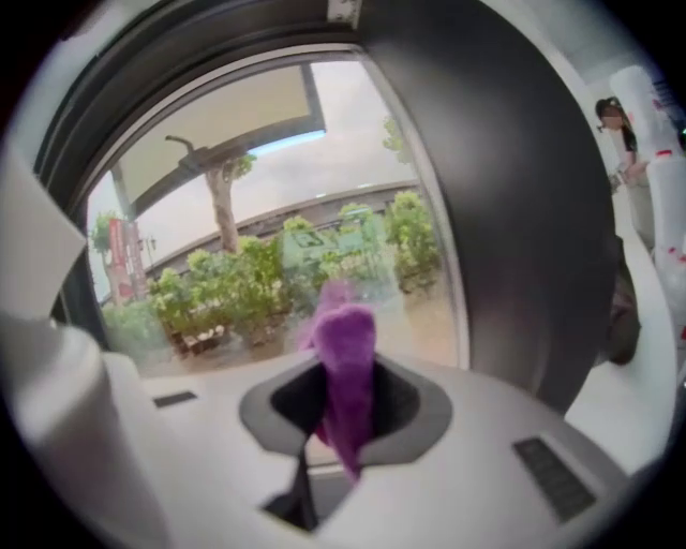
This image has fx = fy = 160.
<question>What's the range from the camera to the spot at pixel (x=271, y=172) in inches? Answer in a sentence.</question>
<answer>Measured from the camera, the spot at pixel (x=271, y=172) is 4.7 inches away.</answer>
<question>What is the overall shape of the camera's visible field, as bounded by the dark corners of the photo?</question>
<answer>Roughly circular</answer>
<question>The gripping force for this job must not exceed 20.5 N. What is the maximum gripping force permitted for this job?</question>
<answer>The maximum permitted gripping force is 20.5 N.</answer>
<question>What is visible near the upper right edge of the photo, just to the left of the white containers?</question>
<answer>A person with dark hair</answer>
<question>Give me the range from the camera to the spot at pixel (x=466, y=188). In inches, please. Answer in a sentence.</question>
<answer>The spot at pixel (x=466, y=188) has a depth from the camera of 3.5 inches.</answer>
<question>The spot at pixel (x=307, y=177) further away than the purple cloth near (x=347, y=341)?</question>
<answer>Yes.</answer>
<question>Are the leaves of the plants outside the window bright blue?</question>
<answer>No, the leaves of the plants outside the window are green.</answer>
